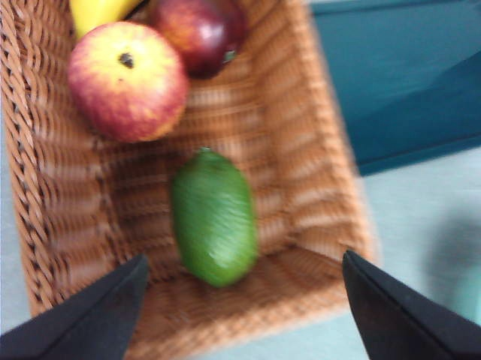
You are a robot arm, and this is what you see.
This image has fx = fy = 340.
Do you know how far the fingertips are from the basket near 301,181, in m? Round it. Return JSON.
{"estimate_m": 0.14}
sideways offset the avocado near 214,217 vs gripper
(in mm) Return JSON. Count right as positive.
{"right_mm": -20}
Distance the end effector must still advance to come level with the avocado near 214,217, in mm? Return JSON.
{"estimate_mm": 75}
